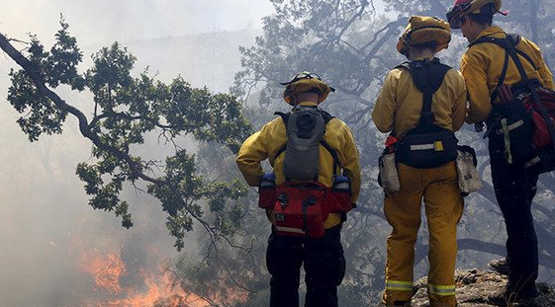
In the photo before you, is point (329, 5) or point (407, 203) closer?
point (407, 203)

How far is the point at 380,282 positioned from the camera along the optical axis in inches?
694

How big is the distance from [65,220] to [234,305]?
44.9 metres

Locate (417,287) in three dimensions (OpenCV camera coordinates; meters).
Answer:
(1.39, 1.34, 4.62)

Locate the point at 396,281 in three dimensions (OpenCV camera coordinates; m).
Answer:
(0.93, 1.02, 3.66)

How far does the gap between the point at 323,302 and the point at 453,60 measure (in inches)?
847

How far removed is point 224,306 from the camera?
1771cm

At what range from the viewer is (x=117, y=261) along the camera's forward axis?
142ft

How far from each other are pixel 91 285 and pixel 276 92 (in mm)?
30357

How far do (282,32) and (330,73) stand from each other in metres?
3.43

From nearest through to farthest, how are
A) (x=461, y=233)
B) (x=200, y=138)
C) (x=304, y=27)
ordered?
(x=200, y=138) → (x=304, y=27) → (x=461, y=233)

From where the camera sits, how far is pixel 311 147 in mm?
3651

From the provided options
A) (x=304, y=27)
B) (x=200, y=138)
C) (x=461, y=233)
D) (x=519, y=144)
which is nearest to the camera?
(x=519, y=144)

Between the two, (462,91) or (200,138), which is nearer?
(462,91)

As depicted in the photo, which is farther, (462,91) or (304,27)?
(304,27)

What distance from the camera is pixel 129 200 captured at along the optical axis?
48.9m

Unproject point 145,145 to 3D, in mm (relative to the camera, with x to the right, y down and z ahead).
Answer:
(-16930, -1013, 58369)

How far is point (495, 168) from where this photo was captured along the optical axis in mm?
3839

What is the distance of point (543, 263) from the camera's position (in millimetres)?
17013

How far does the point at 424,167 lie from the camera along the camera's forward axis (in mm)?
3541

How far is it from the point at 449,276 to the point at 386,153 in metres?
1.04

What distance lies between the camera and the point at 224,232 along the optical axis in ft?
32.1

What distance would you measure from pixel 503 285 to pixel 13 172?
2702 inches
